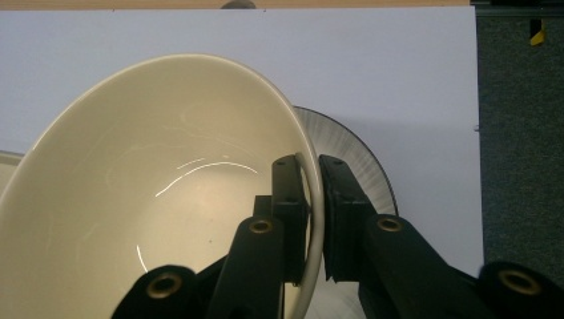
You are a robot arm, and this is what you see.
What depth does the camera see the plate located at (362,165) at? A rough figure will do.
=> ~0.20 m
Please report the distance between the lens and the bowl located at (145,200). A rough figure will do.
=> ~0.17 m
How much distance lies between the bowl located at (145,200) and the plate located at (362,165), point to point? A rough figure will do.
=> ~0.14 m
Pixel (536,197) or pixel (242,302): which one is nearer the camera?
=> pixel (242,302)
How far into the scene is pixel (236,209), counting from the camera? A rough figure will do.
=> ~0.15 m
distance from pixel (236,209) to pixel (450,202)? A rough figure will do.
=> ~0.15 m
